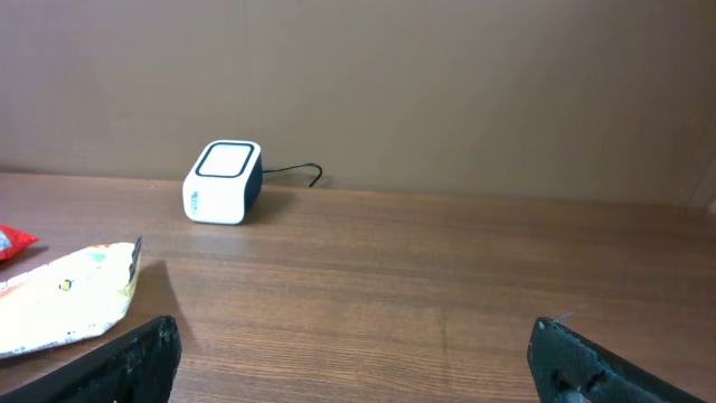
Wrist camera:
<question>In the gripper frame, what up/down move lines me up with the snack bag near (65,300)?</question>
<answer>down by 0.136 m</answer>
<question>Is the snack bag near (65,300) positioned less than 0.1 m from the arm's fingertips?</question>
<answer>no</answer>
